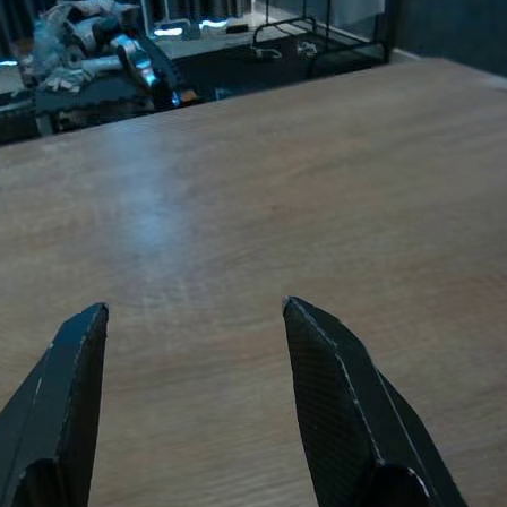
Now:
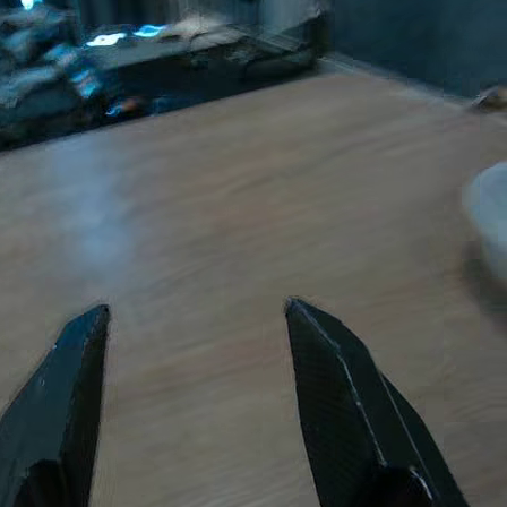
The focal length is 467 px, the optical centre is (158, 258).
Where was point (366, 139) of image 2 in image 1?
[444, 127]
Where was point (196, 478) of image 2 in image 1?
[242, 453]
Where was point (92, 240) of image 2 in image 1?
[148, 216]
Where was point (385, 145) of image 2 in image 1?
[466, 133]
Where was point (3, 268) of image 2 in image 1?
[61, 239]
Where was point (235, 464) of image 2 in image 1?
[284, 444]
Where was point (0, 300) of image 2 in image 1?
[57, 269]
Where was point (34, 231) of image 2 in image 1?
[92, 205]
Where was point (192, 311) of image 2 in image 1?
[247, 291]
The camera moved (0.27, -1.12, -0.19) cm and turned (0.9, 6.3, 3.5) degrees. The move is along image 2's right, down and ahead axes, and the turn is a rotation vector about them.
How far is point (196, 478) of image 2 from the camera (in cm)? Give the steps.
Same point in image 1: (242, 453)
Lens distortion: small
Without the rotation = (242, 453) rotated by (-0.9, -6.3, -3.5) degrees = (202, 455)
Parallax in y = 455 - 478 = -23 px
Pixels from centre = 455 - 258 = 197 px
Depth = (focal length * move down - pixels from centre * move ahead) / parallax = (467 * (-1.12) - 197 * (-0.19)) / (-23) = (-523.04 - (-37.43)) / (-23) = -485.61 / (-23) = 21.1 cm
